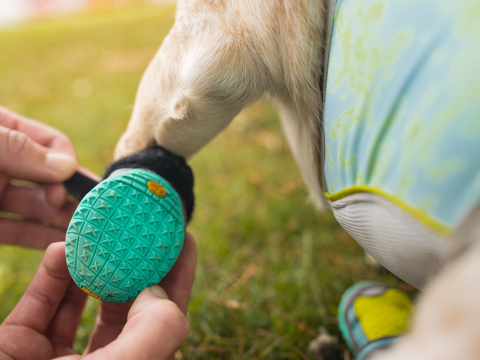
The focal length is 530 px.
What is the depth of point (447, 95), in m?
0.209
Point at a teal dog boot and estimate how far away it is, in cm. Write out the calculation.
Position in the image: (129, 224)
Endpoints: (89, 294), (171, 153)
Size in pixels = sqrt((171 - 89)^2 + (294 - 153)^2) = 163 px
True size: about 9.0 cm
Depth = focal length * true size / size in pixels = 530 * 9.0 / 163 = 29.3 cm
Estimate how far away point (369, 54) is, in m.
0.231
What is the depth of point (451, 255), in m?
0.210
